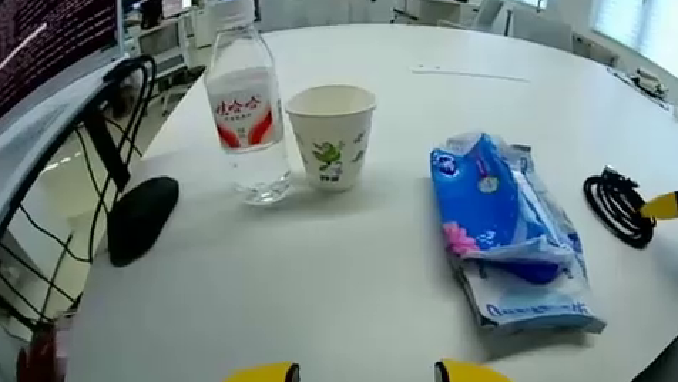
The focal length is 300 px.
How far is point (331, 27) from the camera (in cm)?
85.0
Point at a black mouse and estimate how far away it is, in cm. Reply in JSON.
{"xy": [143, 218], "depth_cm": 21.8}
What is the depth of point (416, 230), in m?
0.24
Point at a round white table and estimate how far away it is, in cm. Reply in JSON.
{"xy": [373, 307], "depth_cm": 19.5}
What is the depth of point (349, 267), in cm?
21.6
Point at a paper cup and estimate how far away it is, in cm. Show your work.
Location: (331, 136)
Edges: (292, 128), (368, 144)
Size in the image = sqrt((368 - 292)^2 + (144 - 128)^2) = 78 px
Actual size ≈ 6.2 cm
Depth = focal length * actual size / size in the image = 300 * 6.2 / 78 = 23.8 cm
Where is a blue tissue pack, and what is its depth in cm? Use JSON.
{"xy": [509, 228], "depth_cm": 20.0}
